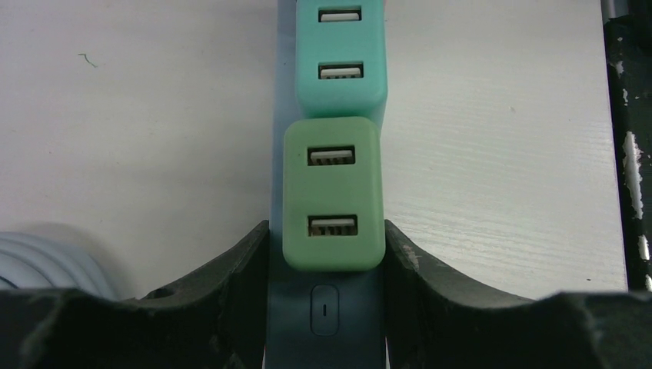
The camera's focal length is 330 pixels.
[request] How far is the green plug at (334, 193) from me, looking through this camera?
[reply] About 8.5cm.
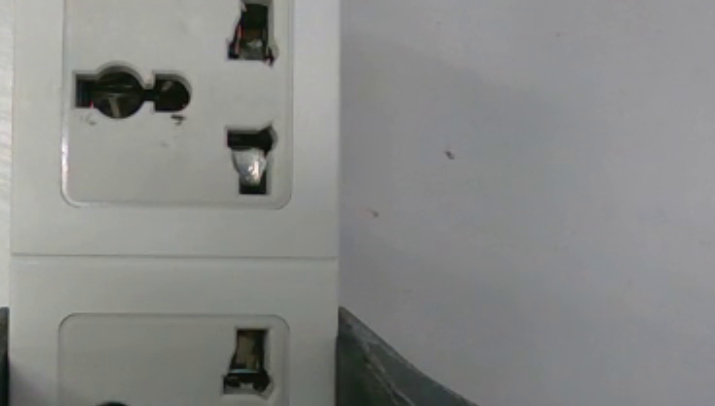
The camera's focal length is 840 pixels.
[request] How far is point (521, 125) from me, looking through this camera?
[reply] About 19.3cm.
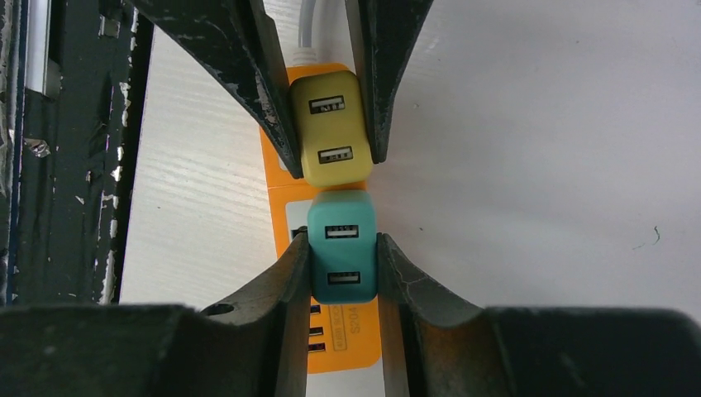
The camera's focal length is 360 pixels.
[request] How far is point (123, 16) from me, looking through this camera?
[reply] About 19.4cm.
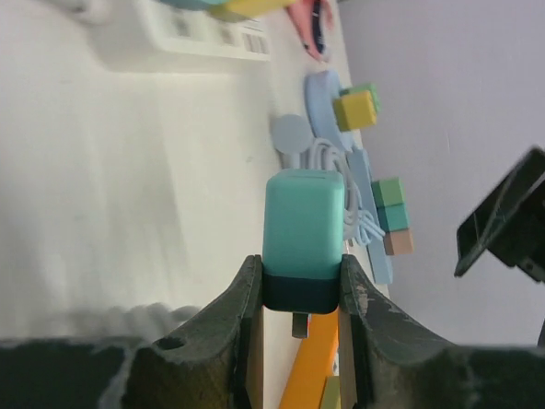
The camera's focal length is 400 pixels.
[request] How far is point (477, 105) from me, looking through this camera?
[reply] About 76.4cm.
